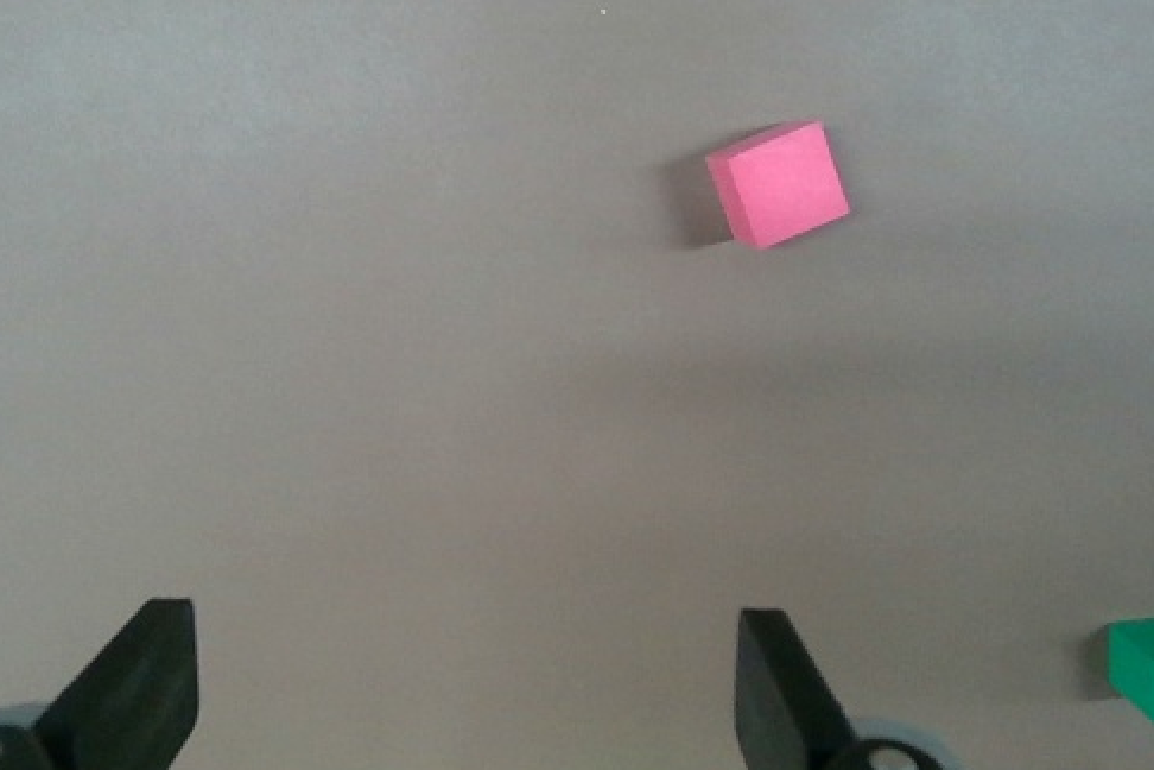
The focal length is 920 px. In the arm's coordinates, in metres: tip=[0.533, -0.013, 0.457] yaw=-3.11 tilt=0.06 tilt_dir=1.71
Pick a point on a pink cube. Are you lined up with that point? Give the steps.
Pink cube: pixel (780, 186)
Where the gripper would land: (505, 303)
Gap right in the picture ≈ 0.167 m
Gap up in the picture ≈ 0.075 m
Picture right, in the arm's axes = (cos(yaw), sin(yaw)) = (cos(-3.11), sin(-3.11)) = (-1.000, -0.032)
Picture up, in the arm's axes = (-sin(yaw), cos(yaw)) = (0.032, -1.000)
Move = gap right × picture right + gap up × picture up = 0.167 × (-1.000, -0.032) + 0.075 × (0.032, -1.000) = (-0.165, -0.080) m
New position = tip + move = (0.533, -0.013) + (-0.165, -0.080) = (0.368, -0.093) m
Distance to move = √((-0.165)² + (-0.080)²) = 0.183 m
Lined up (within 0.02 m)? 0.183 ≥ 0.02, so no
